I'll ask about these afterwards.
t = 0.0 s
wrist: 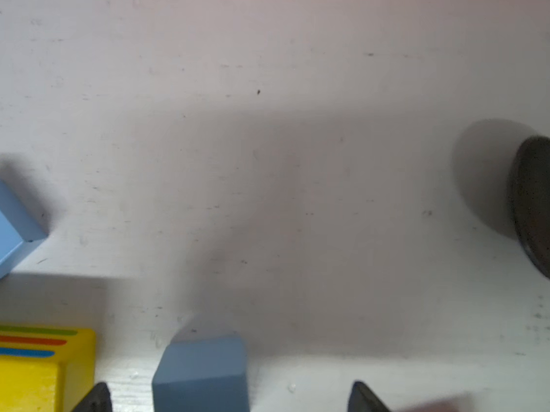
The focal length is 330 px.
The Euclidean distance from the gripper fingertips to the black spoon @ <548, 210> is 12.9cm.
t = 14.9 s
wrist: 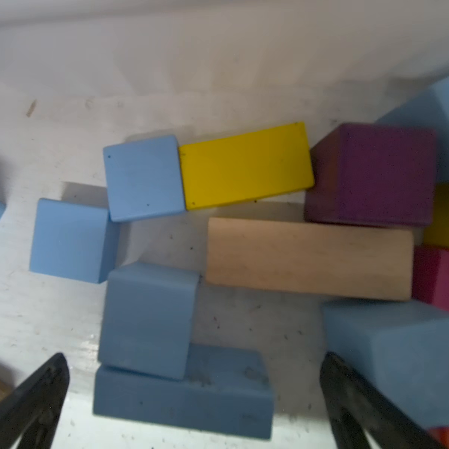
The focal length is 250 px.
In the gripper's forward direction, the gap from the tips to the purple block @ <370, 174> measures 1.5cm.
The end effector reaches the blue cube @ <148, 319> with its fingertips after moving 1.6cm to the left, 2.4cm up and 0.1cm back.
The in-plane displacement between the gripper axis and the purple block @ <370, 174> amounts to 5.4cm to the right and 6.5cm up.
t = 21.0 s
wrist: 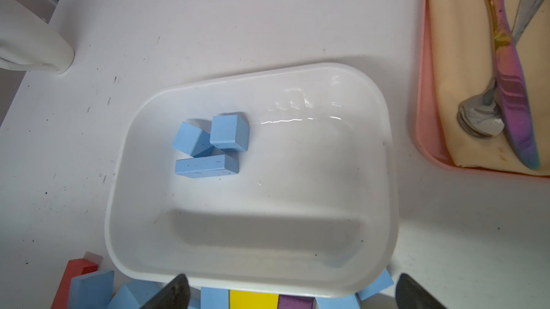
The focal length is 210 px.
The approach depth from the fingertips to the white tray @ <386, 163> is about 6.7cm.
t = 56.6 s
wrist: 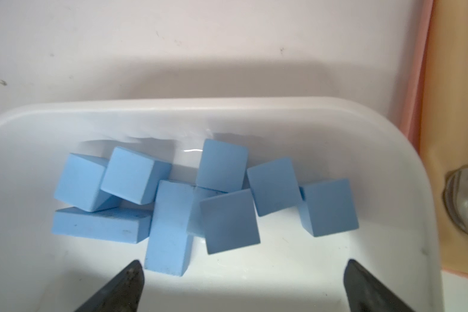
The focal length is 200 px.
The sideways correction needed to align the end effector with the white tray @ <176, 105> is 3.7cm to the left.
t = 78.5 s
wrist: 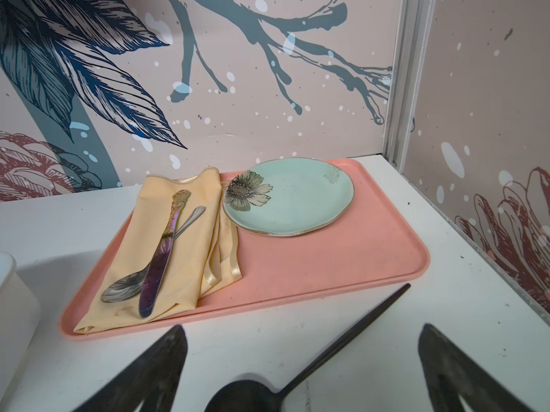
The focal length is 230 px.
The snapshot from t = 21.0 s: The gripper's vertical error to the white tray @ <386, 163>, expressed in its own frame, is 2.6cm up.
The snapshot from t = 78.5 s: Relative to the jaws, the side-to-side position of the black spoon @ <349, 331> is 4.1cm to the right.
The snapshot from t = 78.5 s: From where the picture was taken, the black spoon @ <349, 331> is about 20.5cm away.
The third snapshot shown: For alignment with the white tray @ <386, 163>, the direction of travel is right.
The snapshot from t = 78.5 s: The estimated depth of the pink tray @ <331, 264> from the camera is 26.6cm.
